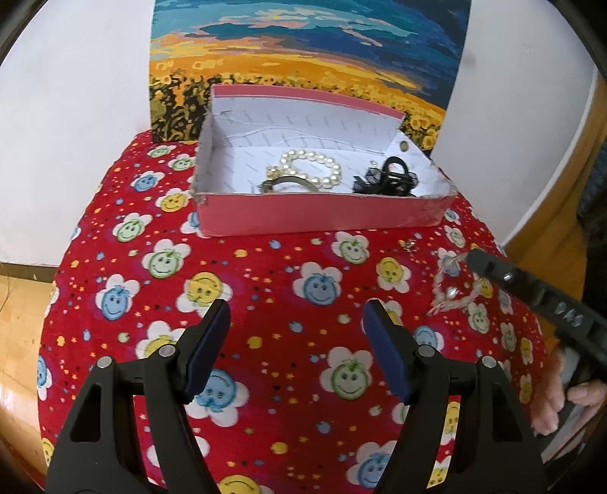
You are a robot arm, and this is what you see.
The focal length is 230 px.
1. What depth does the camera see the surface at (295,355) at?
161 mm.
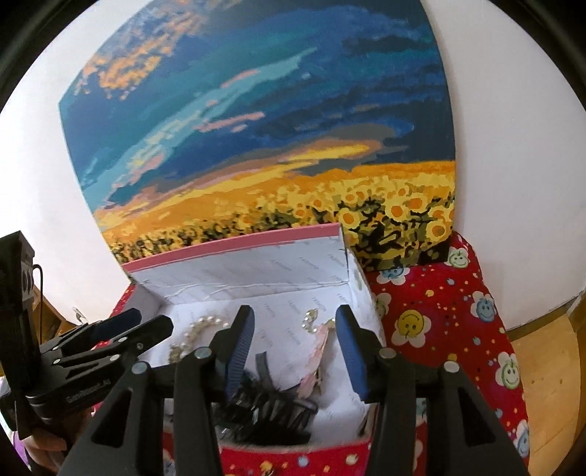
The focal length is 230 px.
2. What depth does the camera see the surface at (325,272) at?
222 mm.
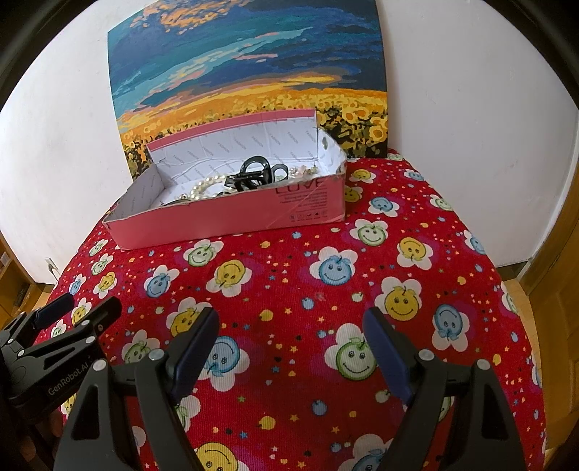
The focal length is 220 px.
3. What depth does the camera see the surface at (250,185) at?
211 mm.
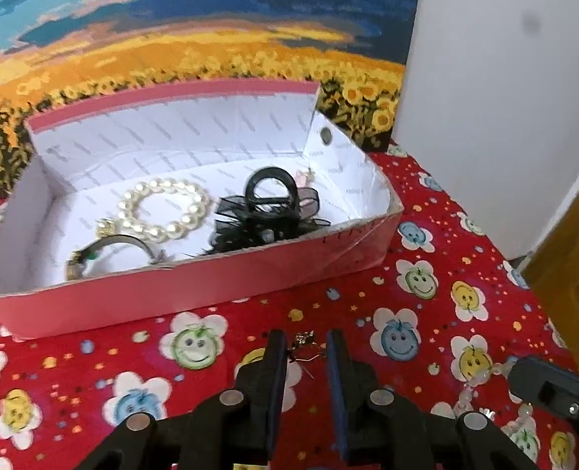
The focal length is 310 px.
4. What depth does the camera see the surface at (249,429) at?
67 mm.
